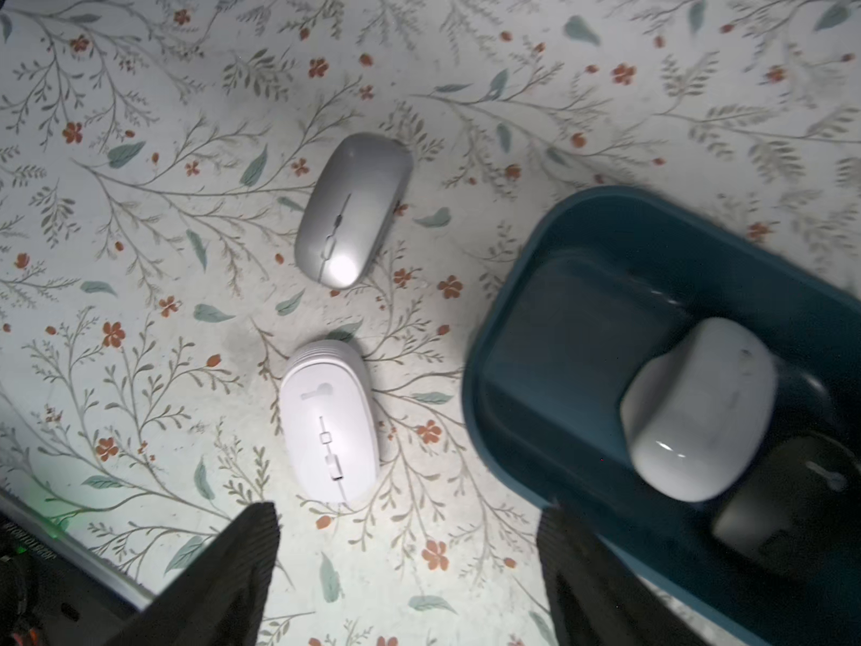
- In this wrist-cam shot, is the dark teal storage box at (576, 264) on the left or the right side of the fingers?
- Right.
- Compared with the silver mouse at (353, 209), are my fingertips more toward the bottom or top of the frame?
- Bottom.
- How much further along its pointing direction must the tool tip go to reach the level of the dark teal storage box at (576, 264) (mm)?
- 182mm.
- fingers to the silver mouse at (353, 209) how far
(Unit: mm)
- 194mm.
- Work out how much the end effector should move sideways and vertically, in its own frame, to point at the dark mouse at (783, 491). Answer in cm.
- 20.9cm right; 8.6cm down.
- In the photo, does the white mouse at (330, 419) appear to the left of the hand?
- Yes.
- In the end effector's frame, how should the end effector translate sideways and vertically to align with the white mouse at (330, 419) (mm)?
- 51mm left; 65mm down.
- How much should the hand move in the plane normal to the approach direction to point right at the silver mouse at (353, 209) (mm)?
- 41mm left; 39mm up.
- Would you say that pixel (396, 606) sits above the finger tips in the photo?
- No.
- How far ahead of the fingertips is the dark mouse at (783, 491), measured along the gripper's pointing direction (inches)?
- 3.2in.
